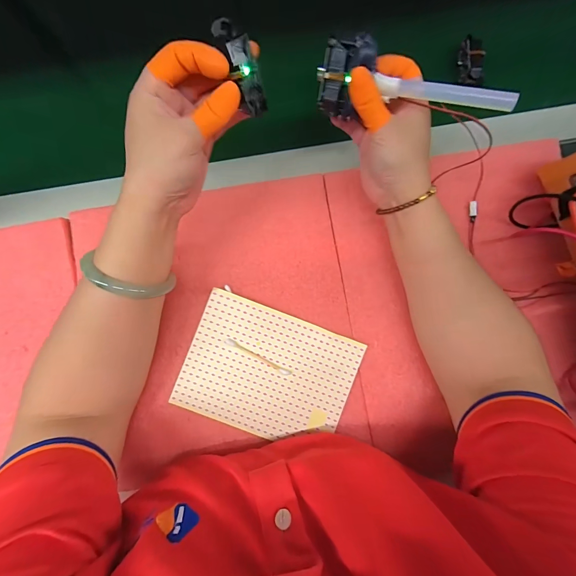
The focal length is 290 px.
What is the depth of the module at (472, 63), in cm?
33.5
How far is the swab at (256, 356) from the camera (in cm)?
30.1
